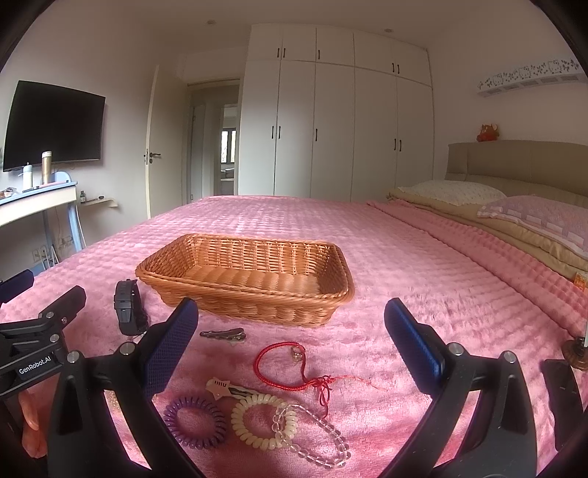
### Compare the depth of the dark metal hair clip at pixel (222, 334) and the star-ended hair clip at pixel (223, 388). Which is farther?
The dark metal hair clip.

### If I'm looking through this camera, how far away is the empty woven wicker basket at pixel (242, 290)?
239 millimeters.

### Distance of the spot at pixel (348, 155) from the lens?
2081 millimeters.

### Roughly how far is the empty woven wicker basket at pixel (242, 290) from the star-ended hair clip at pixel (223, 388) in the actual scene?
108 millimeters.

